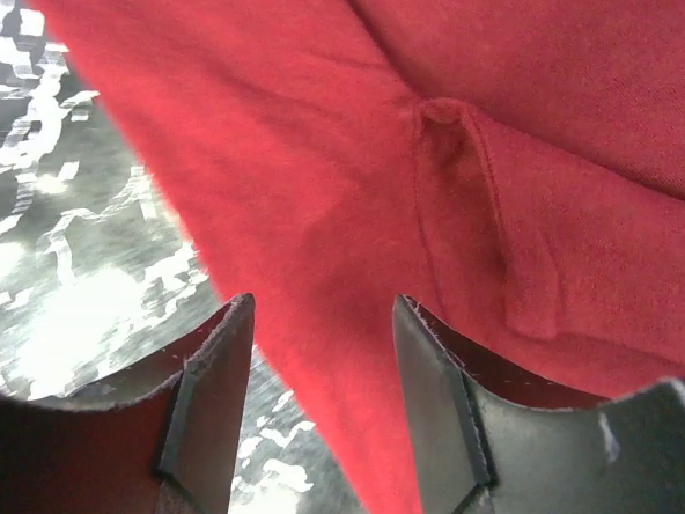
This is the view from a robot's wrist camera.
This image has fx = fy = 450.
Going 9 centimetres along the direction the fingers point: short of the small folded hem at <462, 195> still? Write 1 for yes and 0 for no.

0

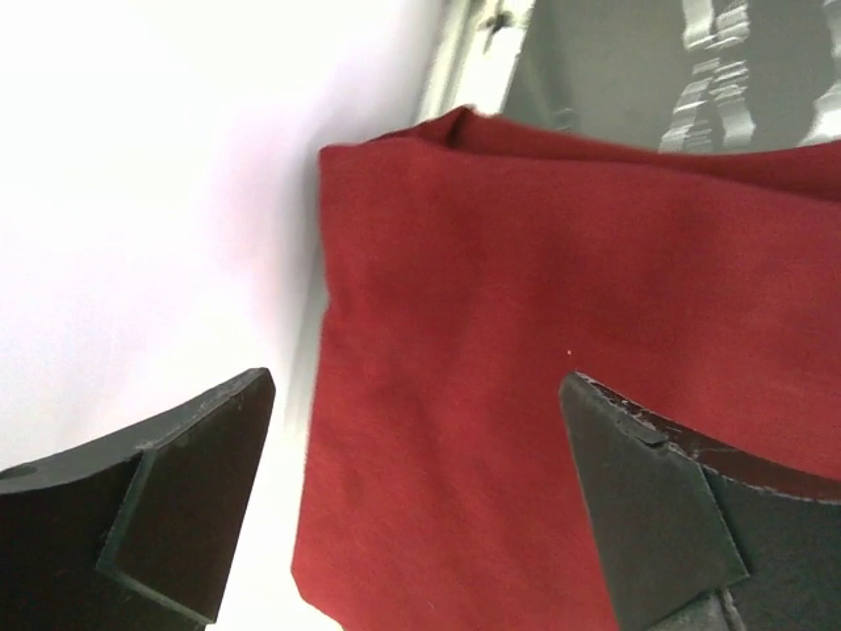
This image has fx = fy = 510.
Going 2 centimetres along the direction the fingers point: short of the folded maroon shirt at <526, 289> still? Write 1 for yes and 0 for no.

1

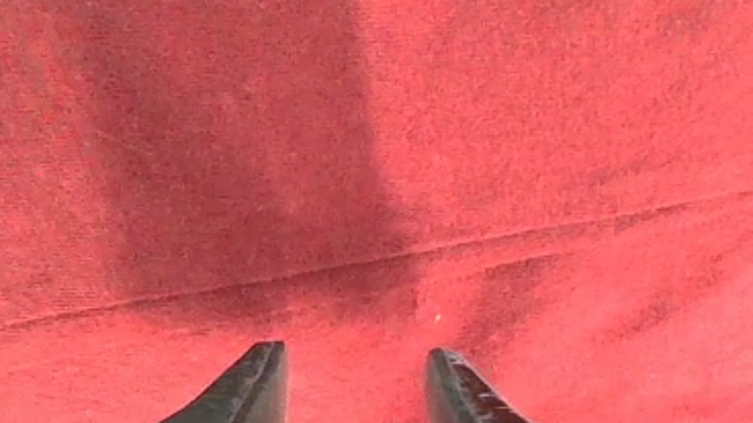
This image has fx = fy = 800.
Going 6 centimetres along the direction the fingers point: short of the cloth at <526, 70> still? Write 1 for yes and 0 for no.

0

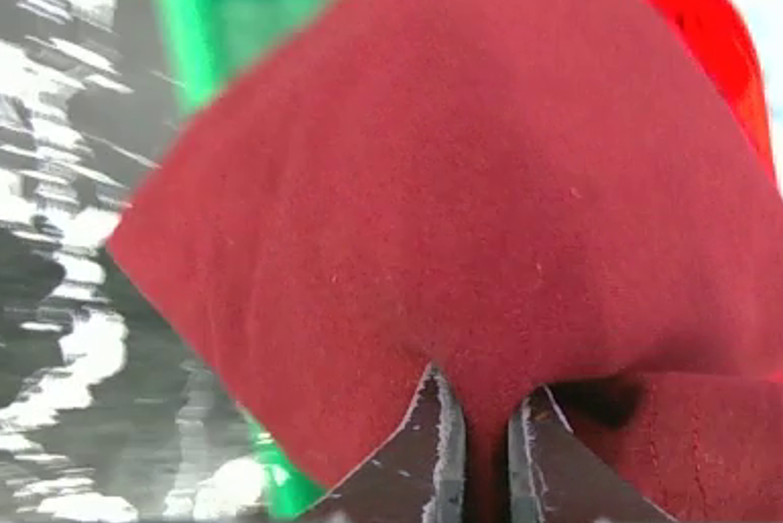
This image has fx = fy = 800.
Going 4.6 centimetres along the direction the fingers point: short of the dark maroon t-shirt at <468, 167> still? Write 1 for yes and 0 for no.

0

